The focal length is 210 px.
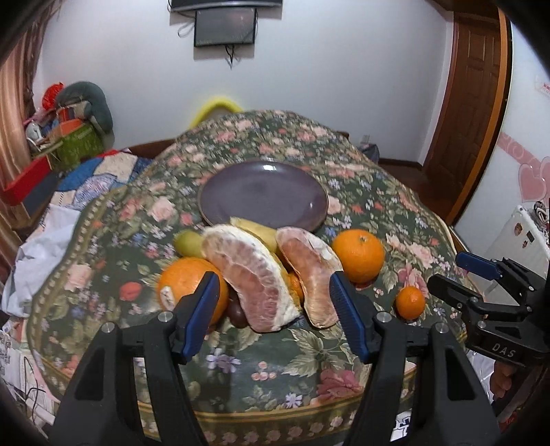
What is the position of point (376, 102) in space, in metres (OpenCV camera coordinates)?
(0.877, -1.037, 1.481)

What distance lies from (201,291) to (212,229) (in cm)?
11.1

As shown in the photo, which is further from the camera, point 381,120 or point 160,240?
point 381,120

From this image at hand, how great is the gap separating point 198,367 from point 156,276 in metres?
0.111

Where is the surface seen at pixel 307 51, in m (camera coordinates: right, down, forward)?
(0.228, -1.214, 1.140)

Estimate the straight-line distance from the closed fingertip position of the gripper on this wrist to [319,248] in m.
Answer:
0.077

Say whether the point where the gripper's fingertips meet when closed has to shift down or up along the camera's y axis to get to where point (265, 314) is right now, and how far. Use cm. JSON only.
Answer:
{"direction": "down", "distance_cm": 4.6}

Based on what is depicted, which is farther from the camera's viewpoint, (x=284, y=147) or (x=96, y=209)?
(x=284, y=147)

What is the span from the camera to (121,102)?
1066 mm

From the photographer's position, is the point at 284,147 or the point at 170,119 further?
the point at 170,119

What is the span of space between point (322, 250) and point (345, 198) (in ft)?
0.594

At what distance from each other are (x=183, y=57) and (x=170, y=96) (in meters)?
0.306

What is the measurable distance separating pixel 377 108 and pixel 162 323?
6.652 feet

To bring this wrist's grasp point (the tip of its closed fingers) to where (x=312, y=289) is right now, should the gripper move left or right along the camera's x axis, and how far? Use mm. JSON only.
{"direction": "right", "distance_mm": 34}

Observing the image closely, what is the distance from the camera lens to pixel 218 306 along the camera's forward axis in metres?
0.169

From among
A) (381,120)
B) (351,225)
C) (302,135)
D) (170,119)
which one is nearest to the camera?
(351,225)

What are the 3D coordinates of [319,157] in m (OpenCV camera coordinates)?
(0.112, -0.165, 0.521)

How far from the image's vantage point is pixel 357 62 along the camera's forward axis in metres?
1.219

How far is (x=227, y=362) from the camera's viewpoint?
0.482 feet

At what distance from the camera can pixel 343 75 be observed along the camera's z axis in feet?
4.251

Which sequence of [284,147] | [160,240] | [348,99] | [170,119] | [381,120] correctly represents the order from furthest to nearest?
[381,120] → [348,99] → [170,119] → [284,147] → [160,240]

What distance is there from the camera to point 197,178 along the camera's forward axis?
381 millimetres

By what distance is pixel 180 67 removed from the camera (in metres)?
1.051

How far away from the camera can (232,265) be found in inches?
7.37

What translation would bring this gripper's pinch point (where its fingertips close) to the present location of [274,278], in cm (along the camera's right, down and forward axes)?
(-0.1, 1.4, 4.6)

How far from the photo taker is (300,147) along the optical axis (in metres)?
0.582

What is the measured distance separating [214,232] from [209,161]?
0.309 metres
